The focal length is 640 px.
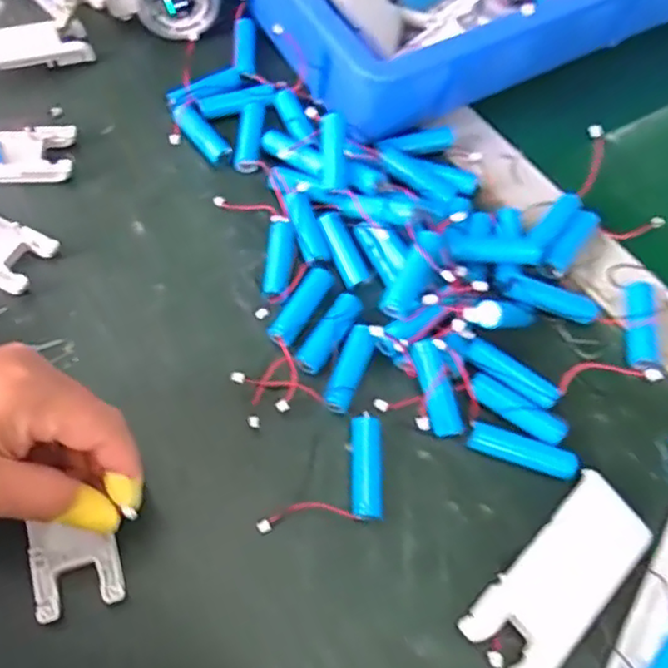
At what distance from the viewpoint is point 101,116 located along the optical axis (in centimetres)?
41.5

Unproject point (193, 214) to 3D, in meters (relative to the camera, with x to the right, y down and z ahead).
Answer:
(-0.089, -0.075, 0.394)

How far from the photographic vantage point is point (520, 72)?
0.446m

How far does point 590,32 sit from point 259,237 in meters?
0.254

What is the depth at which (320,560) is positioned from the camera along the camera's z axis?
0.312 metres

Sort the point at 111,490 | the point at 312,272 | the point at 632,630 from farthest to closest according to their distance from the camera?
1. the point at 312,272
2. the point at 632,630
3. the point at 111,490

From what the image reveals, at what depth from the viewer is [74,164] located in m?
0.390

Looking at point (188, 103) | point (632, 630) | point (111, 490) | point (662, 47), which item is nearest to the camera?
point (111, 490)

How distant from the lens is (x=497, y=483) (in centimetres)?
34.5

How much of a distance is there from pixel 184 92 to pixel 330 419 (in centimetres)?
24.1

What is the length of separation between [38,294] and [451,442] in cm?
24.4

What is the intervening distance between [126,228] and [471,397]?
223 mm

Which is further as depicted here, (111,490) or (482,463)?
(482,463)

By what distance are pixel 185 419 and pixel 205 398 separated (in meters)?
0.015

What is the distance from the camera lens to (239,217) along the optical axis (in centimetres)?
39.3

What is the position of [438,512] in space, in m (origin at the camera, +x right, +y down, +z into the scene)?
(0.051, 0.090, 0.334)

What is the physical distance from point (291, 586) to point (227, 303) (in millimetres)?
156

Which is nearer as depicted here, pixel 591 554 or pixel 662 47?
pixel 591 554

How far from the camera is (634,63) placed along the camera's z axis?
1.931 feet

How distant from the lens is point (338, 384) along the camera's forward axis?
339 millimetres

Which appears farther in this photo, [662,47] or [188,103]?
[662,47]

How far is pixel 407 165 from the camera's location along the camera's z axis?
15.96 inches

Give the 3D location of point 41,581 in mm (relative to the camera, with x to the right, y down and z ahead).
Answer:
(-135, 114, 278)
